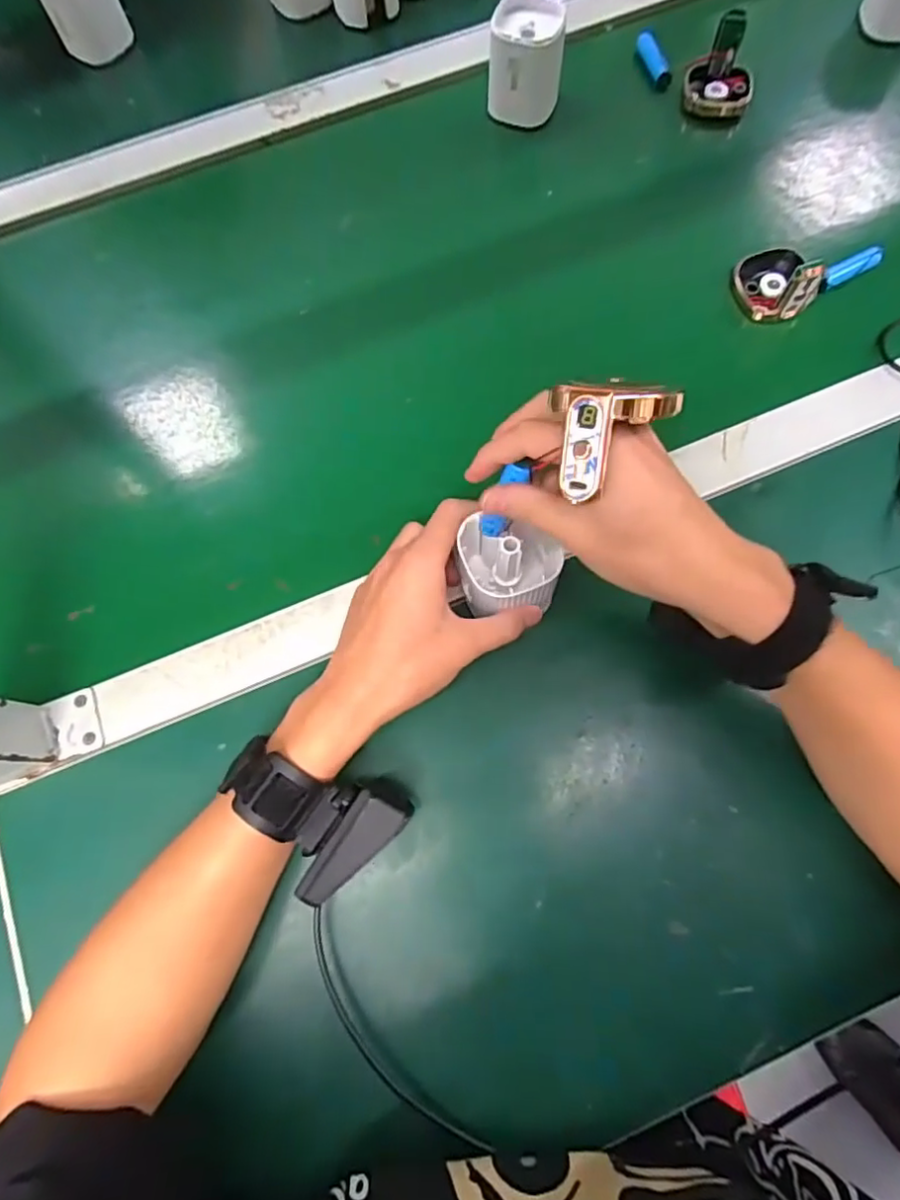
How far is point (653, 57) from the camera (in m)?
0.525
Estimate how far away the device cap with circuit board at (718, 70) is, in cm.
50.7
